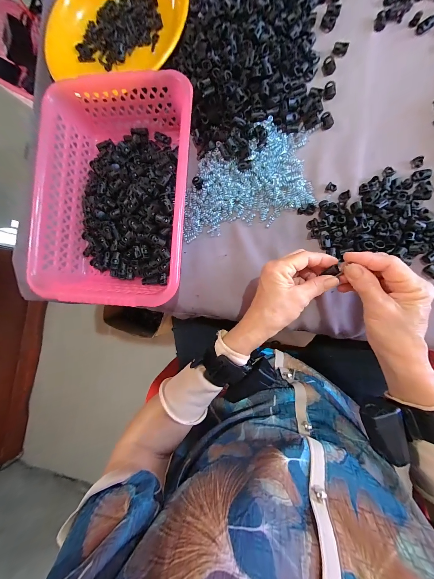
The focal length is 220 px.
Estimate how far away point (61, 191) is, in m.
0.288
